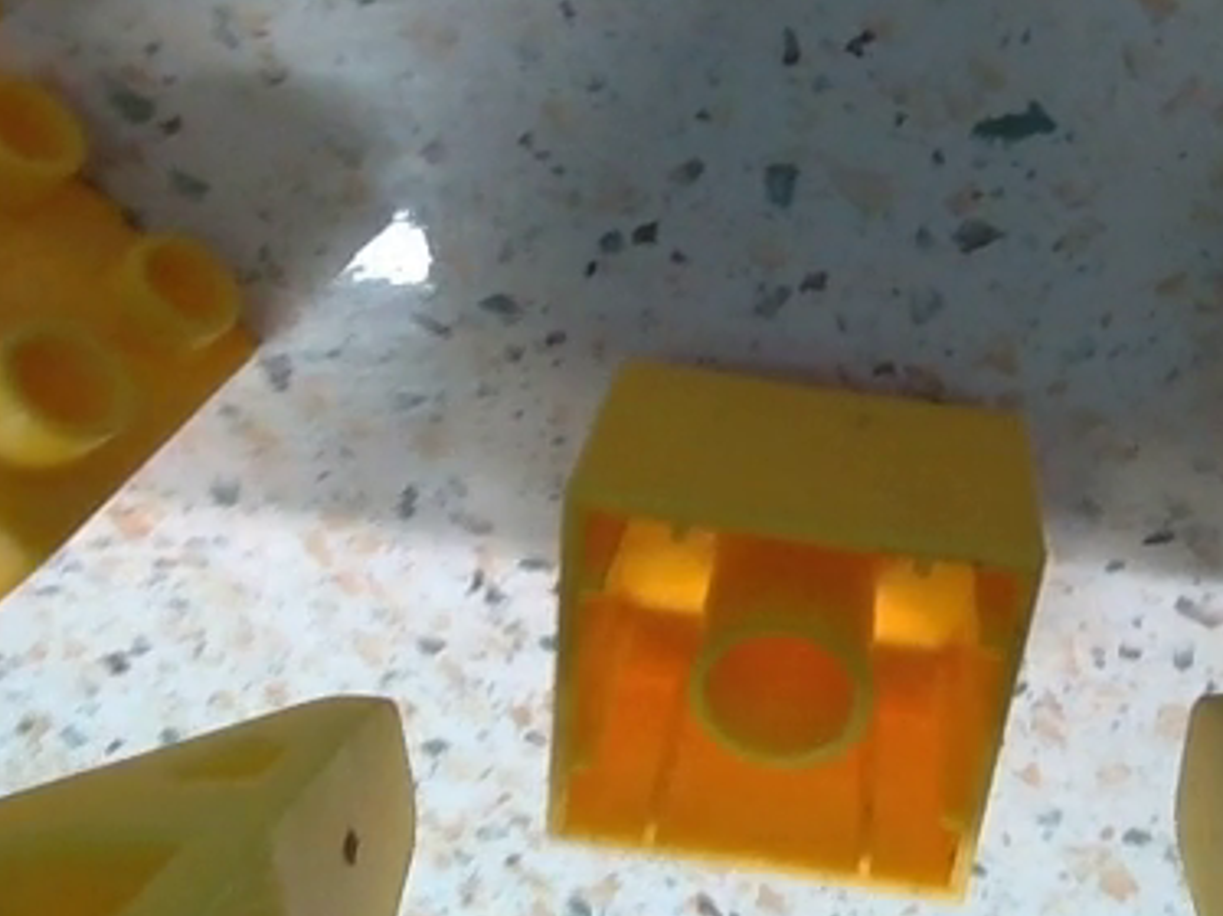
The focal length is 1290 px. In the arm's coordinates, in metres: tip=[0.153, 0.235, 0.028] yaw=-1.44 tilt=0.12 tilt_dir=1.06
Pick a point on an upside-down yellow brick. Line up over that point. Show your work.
Upside-down yellow brick: pixel (796, 633)
Where the gripper would land: (792, 758)
Offset right in the picture: about 0.000 m
Offset up in the picture: about 0.009 m
Picture right, in the arm's axes = (cos(yaw), sin(yaw)) = (cos(-1.44), sin(-1.44)) = (0.130, -0.991)
Picture up, in the arm's axes = (-sin(yaw), cos(yaw)) = (0.991, 0.130)
Move = offset right * picture right + offset up * picture up = 0.000 * (0.130, -0.991) + 0.009 * (0.991, 0.130) = (0.009, 0.001) m
Target = tip + move = (0.153, 0.235) + (0.009, 0.001) = (0.162, 0.236) m
Length of the move = sqrt(0.009^2 + 0.001^2) = 0.009 m
Lined up before moving (within 0.02 m)? 0.009 < 0.02, so yes
